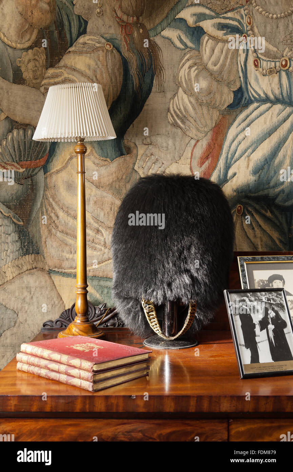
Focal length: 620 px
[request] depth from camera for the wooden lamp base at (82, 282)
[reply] 1.74 meters
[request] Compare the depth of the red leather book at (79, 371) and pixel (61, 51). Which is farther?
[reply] pixel (61, 51)
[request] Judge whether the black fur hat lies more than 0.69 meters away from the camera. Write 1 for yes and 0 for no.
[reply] 1
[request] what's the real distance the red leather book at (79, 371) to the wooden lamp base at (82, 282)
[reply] 0.39 meters
